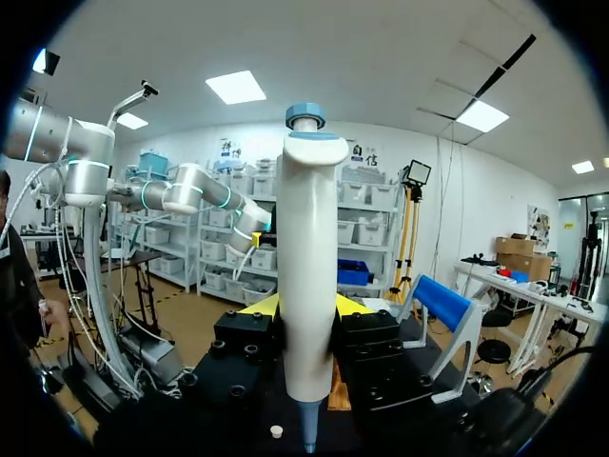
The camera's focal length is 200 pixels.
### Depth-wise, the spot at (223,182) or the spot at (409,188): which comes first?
The spot at (409,188).

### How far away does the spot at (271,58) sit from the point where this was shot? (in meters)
1.42m.

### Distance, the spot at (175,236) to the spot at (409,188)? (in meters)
3.50m.

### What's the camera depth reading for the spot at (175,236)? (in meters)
2.88m.

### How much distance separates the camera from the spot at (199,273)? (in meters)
2.34m.

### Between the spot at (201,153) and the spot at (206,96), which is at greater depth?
The spot at (201,153).

